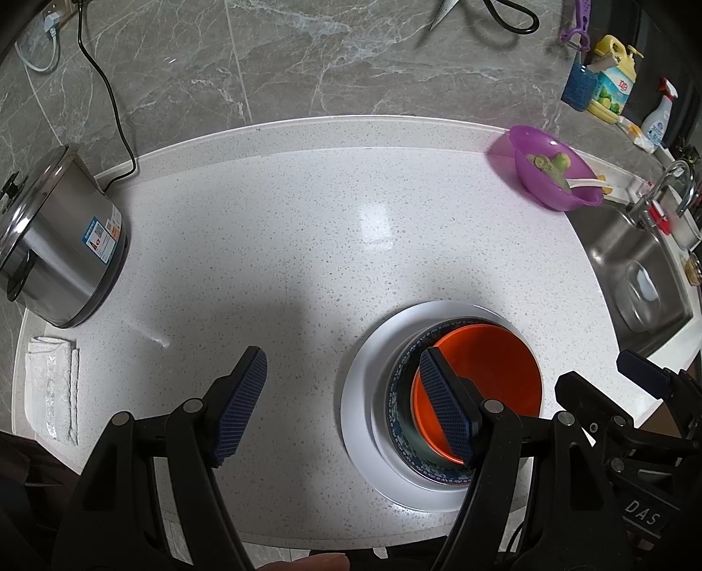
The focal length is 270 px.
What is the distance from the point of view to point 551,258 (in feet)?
1.230

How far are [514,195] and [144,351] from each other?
2.268 feet

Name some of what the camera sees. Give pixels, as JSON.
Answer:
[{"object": "folded cloth", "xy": [52, 391]}]

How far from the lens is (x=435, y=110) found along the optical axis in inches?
15.03

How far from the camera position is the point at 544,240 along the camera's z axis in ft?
1.271

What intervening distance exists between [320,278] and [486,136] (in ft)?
1.364

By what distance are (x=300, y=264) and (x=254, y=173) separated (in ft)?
0.667

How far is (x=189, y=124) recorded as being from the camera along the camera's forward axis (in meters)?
0.364

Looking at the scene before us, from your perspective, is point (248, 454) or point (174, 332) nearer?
point (248, 454)

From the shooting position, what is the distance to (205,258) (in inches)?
14.51

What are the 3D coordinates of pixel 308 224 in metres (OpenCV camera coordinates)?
(-0.059, -0.088, 0.390)

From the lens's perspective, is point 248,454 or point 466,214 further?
point 466,214

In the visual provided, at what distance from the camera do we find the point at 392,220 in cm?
39.3

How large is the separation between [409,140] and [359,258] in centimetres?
25.5

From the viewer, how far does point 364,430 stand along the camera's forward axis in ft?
0.878

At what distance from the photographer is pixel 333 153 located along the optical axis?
44.3 cm

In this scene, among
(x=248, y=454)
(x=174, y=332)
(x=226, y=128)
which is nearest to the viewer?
(x=248, y=454)

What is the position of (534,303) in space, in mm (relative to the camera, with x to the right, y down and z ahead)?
(289, 31, 346)
